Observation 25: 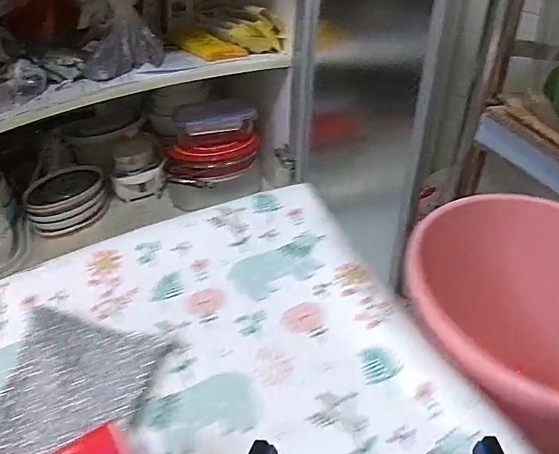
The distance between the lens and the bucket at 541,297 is 401 mm.
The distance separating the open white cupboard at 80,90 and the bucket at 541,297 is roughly 840 mm.
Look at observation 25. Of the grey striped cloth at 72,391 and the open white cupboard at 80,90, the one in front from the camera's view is the grey striped cloth.
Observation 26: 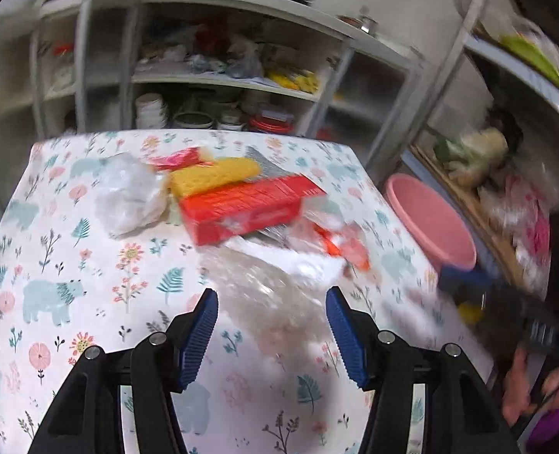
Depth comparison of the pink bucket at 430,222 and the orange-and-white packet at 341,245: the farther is the pink bucket.
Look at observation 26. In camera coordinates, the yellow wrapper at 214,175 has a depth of 193 mm.
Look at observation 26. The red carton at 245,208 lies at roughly 189 mm from the camera.
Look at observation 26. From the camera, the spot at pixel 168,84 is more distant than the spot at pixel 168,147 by 673 mm.
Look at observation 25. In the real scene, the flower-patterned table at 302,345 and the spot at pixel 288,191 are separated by 142 mm, point to point.
